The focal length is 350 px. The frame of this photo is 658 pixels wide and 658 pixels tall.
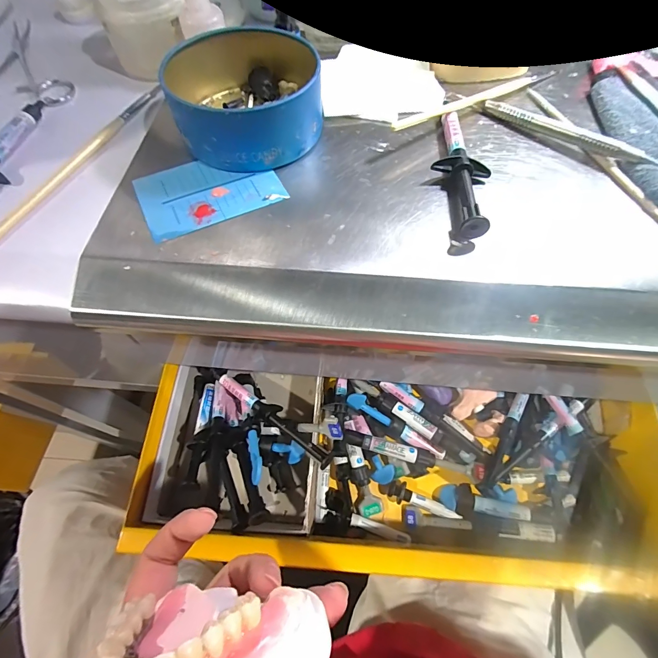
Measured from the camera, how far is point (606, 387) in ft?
0.992

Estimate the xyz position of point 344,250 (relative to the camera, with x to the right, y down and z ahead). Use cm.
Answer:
(0.9, -4.3, 19.4)

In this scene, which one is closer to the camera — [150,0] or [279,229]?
[279,229]

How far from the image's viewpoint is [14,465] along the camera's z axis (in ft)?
1.885

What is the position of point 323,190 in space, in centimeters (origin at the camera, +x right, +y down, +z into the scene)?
(-0.3, -8.5, 21.6)

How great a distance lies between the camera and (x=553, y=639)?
0.305 m

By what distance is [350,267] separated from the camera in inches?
7.41

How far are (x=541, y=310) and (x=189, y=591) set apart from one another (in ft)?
0.693

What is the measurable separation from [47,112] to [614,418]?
52.5 centimetres

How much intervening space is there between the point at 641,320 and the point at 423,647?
0.282 m

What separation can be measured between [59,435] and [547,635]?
0.774 metres

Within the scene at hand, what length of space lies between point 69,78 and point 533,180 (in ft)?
1.150

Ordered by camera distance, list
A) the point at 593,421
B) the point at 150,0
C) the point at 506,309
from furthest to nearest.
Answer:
1. the point at 593,421
2. the point at 150,0
3. the point at 506,309

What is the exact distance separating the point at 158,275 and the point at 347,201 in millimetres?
115

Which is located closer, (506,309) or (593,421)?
(506,309)

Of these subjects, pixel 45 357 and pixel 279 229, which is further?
pixel 45 357

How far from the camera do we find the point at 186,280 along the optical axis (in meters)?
0.186

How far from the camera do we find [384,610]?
13.73 inches

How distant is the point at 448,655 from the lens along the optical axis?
0.893 ft

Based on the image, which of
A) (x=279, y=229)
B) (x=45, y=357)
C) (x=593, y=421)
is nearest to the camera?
(x=279, y=229)

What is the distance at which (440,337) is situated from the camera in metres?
0.183

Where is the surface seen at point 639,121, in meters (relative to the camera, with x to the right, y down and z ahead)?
(0.202, -0.135, 0.229)

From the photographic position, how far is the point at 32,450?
1.974ft
